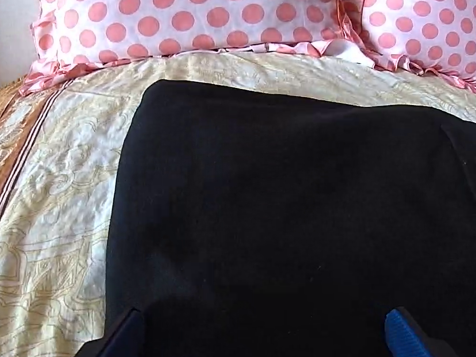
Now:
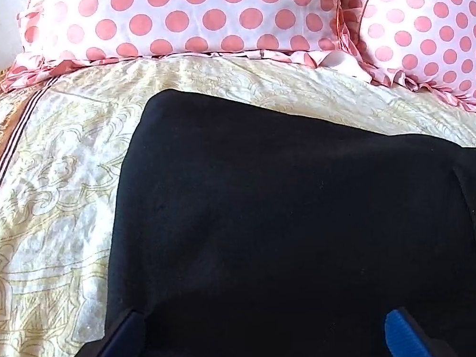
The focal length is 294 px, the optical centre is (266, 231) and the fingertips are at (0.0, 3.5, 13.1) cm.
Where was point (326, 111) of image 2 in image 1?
[327, 94]
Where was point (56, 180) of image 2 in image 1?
[72, 164]
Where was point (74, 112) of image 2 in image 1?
[89, 107]
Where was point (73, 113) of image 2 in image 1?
[88, 108]
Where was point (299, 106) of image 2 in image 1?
[301, 90]
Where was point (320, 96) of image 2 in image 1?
[323, 81]
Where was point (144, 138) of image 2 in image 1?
[141, 120]
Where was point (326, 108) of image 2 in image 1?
[328, 91]
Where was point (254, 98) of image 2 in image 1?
[259, 85]
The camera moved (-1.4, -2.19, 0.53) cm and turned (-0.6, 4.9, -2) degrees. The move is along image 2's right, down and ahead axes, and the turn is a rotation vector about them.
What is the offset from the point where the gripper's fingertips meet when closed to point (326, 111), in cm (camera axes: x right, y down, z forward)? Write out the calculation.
Match in image 1: (327, 94)
Lens distortion: too large to triangulate
Depth ~ 26.2 cm
Right of the camera ~ 5.8 cm
Down from the camera ~ -11.5 cm
From the fingertips = (right, down, depth) - fingertips = (5.8, -11.5, 26.2) - (0.0, 3.5, 13.1) = (5.8, -15.0, 13.1) cm
Between the fingers? no
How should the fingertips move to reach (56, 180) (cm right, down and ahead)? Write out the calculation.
Match in image 1: (72, 164)
Lens distortion: too large to triangulate
Depth ~ 16.0 cm
Right of the camera ~ -14.3 cm
Down from the camera ~ -3.5 cm
From the fingertips = (right, down, depth) - fingertips = (-14.3, -3.5, 16.0) - (0.0, 3.5, 13.1) = (-14.3, -7.0, 2.9) cm
Between the fingers? no
